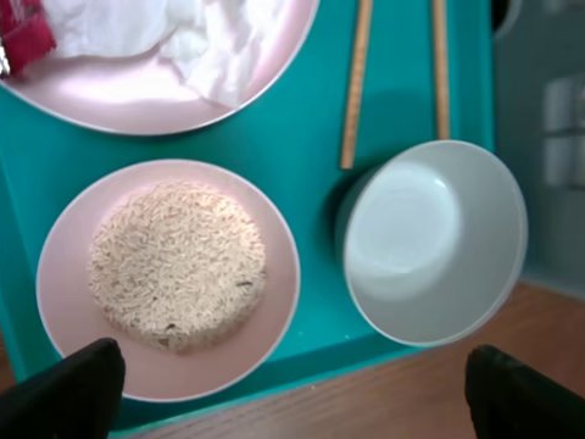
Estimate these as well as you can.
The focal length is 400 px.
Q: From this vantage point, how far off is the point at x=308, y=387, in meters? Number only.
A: 0.274
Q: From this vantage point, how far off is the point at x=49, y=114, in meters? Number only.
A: 0.207
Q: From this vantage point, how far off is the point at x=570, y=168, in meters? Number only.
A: 0.222
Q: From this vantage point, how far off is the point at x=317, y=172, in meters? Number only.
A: 0.249
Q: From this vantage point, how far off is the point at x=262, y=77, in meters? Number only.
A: 0.221
